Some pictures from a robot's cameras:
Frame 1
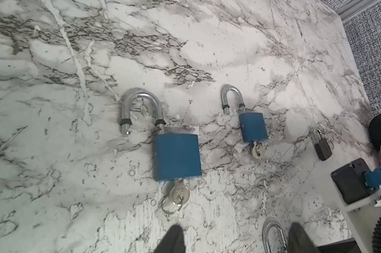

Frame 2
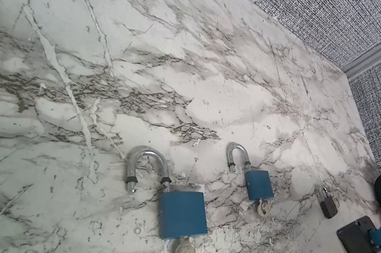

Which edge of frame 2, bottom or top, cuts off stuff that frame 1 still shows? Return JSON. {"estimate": "bottom"}
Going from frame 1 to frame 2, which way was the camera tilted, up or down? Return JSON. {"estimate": "up"}
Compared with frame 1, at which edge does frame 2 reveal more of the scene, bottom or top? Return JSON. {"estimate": "top"}
